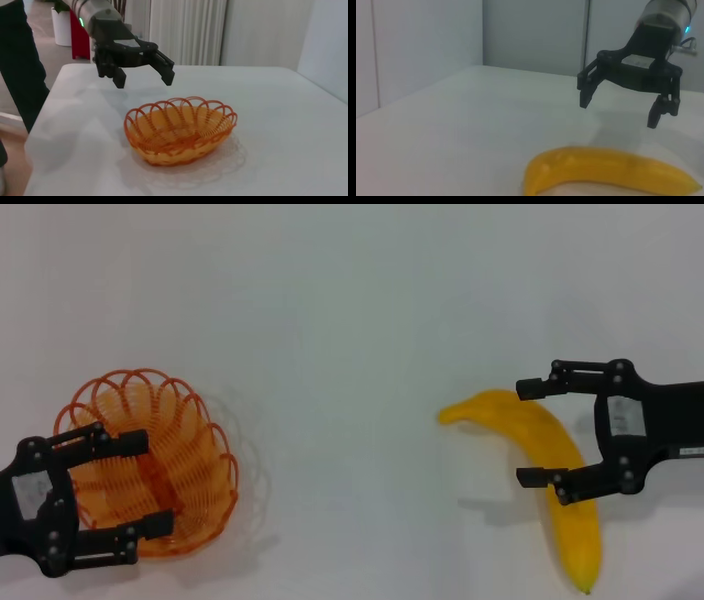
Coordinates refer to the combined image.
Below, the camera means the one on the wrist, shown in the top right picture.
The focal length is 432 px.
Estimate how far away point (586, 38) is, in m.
0.963
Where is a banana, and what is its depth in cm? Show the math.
Position in the image: (605, 172)
Endpoints: (523, 179), (679, 169)
Apparent span = √((679 - 523)² + (179 - 169)²) = 156 px
Physical span ≈ 17.7 cm
Depth = focal length · physical span / apparent span = 432 · 17.7 / 156 = 49.0 cm
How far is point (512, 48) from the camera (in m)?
1.032
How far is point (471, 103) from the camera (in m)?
0.778
